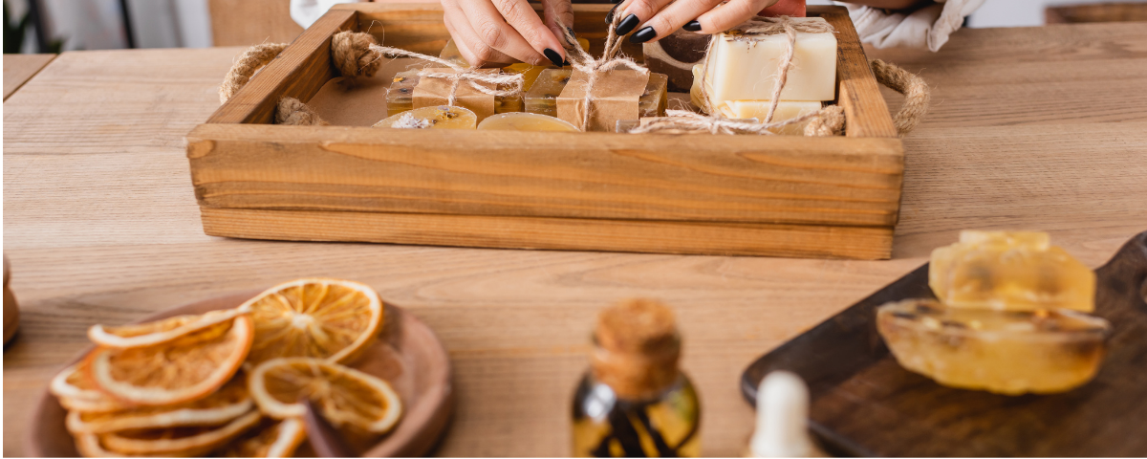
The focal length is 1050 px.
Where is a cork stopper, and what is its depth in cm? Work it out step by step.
Position in the image: (637, 348)
Edge pixels: (633, 398), (638, 299)
Span in pixels = sqrt((638 - 633)**2 + (398 - 299)**2) = 99 px
Physical span ~ 2.9 cm
Depth = focal length * physical span / span in pixels = 1050 * 2.9 / 99 = 30.8 cm
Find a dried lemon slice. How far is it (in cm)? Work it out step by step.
Position in the image: (170, 414)
Edge pixels: (69, 428), (250, 401)
Span in pixels = sqrt((250 - 69)**2 + (428 - 401)**2) = 183 px
Physical span ~ 6.2 cm
Depth = focal length * physical span / span in pixels = 1050 * 6.2 / 183 = 35.6 cm
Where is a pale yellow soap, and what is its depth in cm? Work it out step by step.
Position in the image: (1009, 273)
Edge pixels: (929, 265), (1094, 282)
Span in pixels = sqrt((1094 - 929)**2 + (282 - 265)**2) = 166 px
Physical span ~ 6.1 cm
Depth = focal length * physical span / span in pixels = 1050 * 6.1 / 166 = 38.6 cm
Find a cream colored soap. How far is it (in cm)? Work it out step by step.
Position in the image: (764, 62)
Edge pixels: (694, 79), (835, 62)
Span in pixels = sqrt((835 - 694)**2 + (79 - 62)**2) = 142 px
Physical span ~ 7.8 cm
Depth = focal length * physical span / span in pixels = 1050 * 7.8 / 142 = 57.7 cm
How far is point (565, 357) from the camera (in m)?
0.429
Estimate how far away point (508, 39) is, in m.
0.657
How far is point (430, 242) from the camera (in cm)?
52.0
